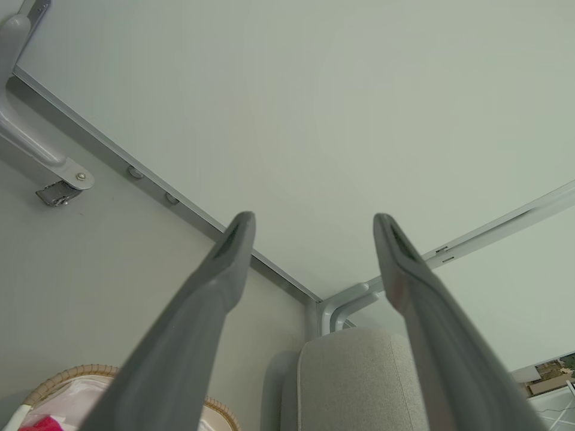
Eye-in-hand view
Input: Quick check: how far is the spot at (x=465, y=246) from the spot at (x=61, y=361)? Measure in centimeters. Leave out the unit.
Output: 91.9
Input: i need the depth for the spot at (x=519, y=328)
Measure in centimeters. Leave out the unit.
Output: 103.2
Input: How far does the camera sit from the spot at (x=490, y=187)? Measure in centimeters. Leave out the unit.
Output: 65.7
